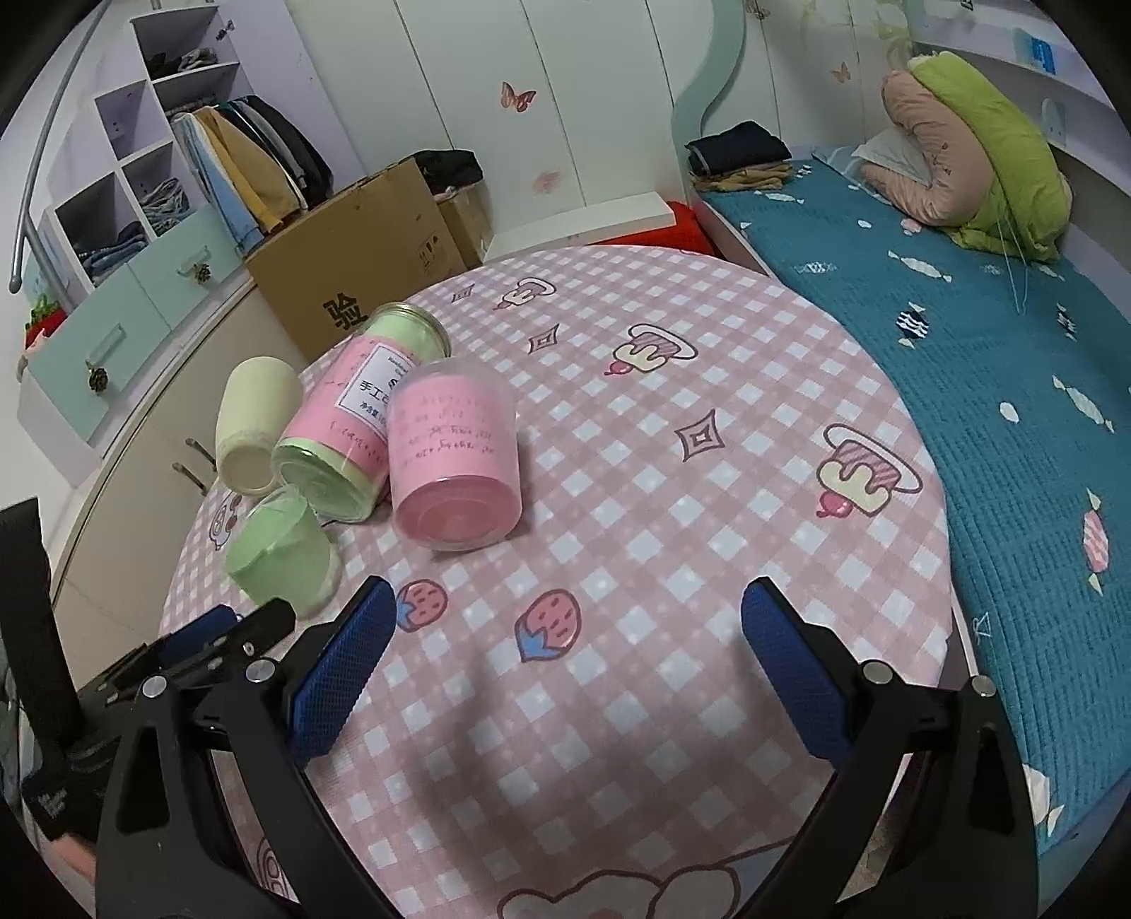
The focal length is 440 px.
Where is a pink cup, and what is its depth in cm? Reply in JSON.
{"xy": [453, 442], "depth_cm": 17.3}
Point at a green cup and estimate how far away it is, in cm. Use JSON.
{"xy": [280, 553], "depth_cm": 17.6}
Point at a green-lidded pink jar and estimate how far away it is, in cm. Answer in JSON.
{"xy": [331, 451], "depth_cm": 19.9}
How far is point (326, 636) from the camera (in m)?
0.079
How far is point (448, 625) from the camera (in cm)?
17.9
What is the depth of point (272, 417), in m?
0.270
